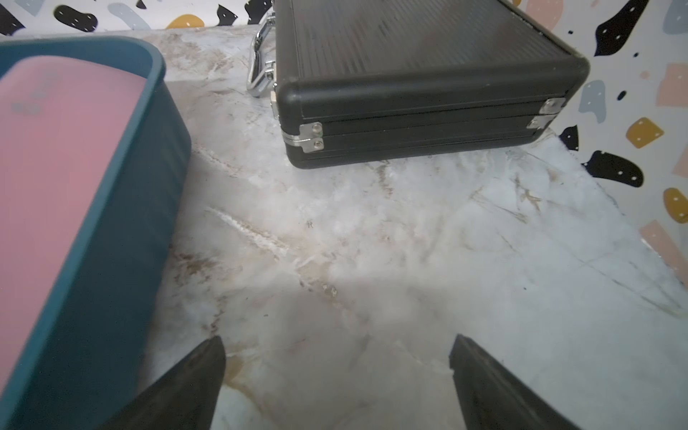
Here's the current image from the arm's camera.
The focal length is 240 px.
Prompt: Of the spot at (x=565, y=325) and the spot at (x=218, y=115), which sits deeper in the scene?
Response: The spot at (x=218, y=115).

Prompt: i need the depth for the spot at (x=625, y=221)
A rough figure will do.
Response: Approx. 0.17m.

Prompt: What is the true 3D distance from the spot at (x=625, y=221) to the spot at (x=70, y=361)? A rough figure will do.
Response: Approx. 0.31m.

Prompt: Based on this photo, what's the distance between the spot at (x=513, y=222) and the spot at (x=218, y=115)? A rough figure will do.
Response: Approx. 0.26m.

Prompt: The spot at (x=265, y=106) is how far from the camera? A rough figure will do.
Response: Approx. 0.23m.

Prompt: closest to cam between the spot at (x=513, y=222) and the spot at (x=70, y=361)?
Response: The spot at (x=70, y=361).

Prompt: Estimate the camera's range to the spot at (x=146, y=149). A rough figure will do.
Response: Approx. 0.13m.

